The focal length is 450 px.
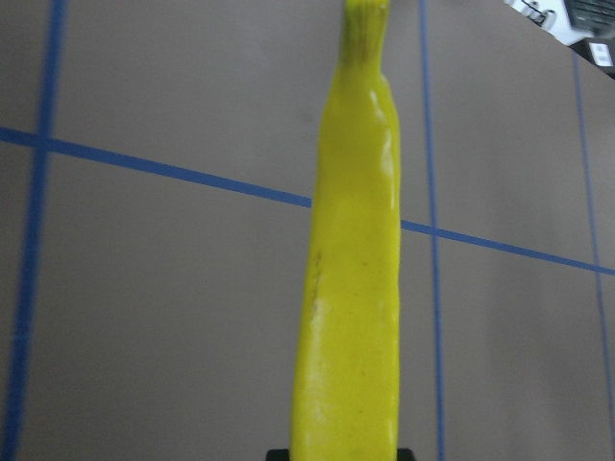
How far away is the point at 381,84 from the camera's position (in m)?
0.150

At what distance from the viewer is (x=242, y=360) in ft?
1.224

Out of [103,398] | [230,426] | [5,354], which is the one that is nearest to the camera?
[5,354]

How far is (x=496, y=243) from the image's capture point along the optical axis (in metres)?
0.568

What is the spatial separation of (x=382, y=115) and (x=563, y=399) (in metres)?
0.612

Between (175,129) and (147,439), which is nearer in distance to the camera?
(147,439)

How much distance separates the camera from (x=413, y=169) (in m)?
0.508

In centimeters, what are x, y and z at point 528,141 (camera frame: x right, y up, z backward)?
(31.8, 13.1, -64.0)

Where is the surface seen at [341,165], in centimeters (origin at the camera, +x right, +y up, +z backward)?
(1.1, 2.2, -14.4)

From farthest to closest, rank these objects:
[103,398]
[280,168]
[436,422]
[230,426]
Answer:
1. [436,422]
2. [280,168]
3. [230,426]
4. [103,398]

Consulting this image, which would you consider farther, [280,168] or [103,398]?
[280,168]

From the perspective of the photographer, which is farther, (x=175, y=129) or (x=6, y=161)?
(x=175, y=129)

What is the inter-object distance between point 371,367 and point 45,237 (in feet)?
0.893

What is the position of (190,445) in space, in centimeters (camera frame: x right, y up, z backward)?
(-9.0, -16.3, -34.2)

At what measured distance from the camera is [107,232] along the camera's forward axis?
0.331 meters

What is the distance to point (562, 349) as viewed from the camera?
2.008 feet

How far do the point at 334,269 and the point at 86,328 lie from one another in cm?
25.0

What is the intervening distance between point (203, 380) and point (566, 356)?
514 millimetres

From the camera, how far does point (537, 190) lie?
0.634 metres

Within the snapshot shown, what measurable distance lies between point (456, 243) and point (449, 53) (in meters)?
0.247

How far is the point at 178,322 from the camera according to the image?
1.147ft

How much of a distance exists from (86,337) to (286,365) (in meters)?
0.165

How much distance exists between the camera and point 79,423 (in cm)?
30.5
